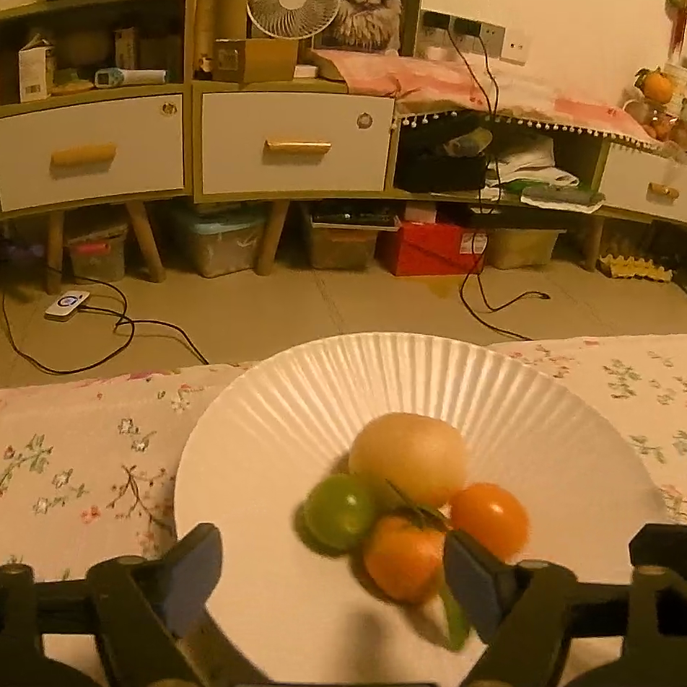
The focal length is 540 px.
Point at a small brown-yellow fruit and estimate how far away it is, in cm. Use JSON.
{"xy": [415, 452], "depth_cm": 21.4}
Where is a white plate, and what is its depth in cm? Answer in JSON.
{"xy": [295, 608], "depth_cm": 18.1}
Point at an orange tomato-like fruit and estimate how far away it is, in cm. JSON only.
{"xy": [483, 511], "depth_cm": 21.1}
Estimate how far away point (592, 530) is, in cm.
22.0
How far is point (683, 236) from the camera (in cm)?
133.7
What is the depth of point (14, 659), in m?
0.058
